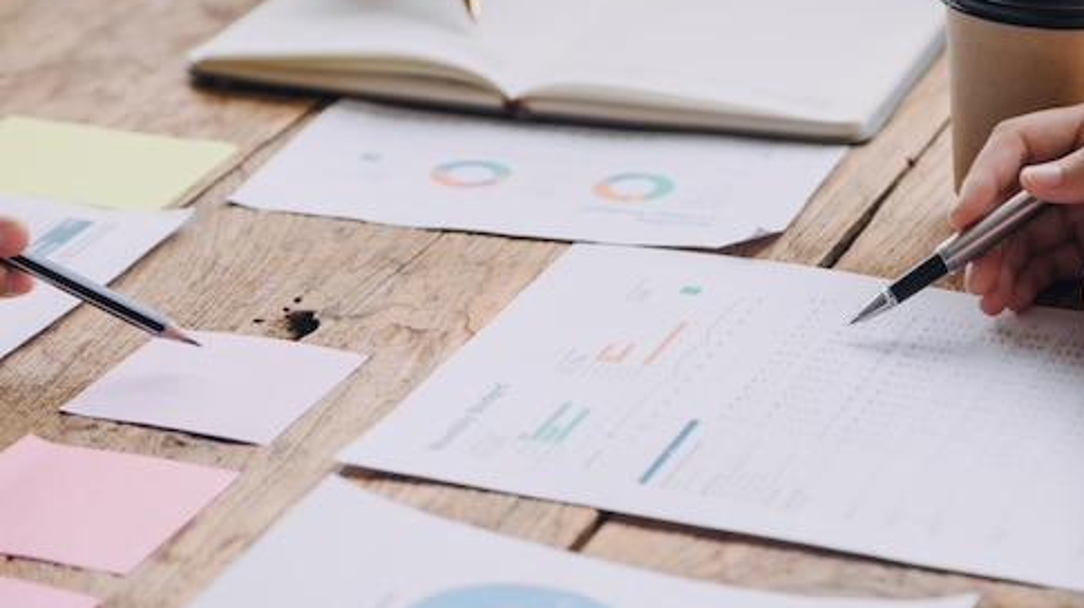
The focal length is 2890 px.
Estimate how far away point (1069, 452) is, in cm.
91.0
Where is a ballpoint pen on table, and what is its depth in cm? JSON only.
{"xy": [1029, 206], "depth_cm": 99.3}
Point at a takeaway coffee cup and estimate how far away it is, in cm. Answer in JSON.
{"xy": [1042, 21], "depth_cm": 102.0}
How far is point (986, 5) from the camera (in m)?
1.029
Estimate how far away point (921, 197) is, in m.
1.093
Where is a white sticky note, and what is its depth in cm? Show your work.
Position in the image: (217, 385)
Edges: (63, 405), (363, 363)
Span in the image = sqrt((363 - 63)**2 + (405 - 363)**2) = 303 px
True span ~ 10.2 cm
Distance = focal length * true span / span in the image = 2890 * 10.2 / 303 = 97.3 cm
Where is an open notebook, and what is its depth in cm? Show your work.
Position in the image: (600, 36)
Edges: (197, 50), (942, 43)
Span in the image = sqrt((942 - 197)**2 + (50 - 43)**2) = 745 px
True span ~ 31.5 cm
Distance = focal length * true span / span in the image = 2890 * 31.5 / 745 = 122.2 cm
